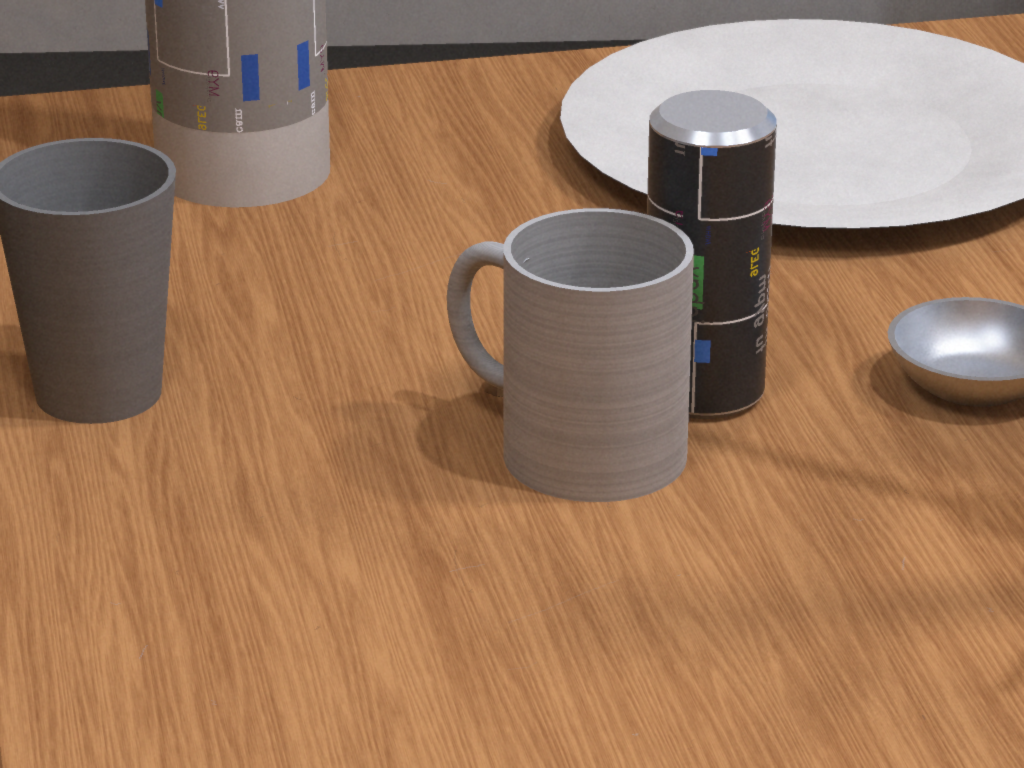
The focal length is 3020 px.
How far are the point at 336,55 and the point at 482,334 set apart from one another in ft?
8.230

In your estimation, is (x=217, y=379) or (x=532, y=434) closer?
(x=532, y=434)

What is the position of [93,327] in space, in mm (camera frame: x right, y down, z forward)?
(-176, -24, 1267)

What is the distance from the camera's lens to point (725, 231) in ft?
4.107

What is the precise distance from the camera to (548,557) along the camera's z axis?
1.199 metres

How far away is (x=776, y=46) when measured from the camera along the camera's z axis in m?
1.637

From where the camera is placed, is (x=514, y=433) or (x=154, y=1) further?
(x=154, y=1)

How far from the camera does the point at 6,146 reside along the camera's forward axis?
61.09 inches

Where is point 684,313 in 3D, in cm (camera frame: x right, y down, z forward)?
(7.0, -2.8, 122.0)

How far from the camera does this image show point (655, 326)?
1.206 metres

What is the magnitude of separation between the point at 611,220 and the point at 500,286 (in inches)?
6.37

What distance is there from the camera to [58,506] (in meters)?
1.234

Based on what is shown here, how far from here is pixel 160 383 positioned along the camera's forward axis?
4.302 feet

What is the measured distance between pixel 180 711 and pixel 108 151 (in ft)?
0.985

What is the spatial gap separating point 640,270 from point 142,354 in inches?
8.48

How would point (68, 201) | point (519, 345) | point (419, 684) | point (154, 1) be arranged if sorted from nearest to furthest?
point (419, 684)
point (519, 345)
point (68, 201)
point (154, 1)

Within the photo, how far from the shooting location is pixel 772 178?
1259mm
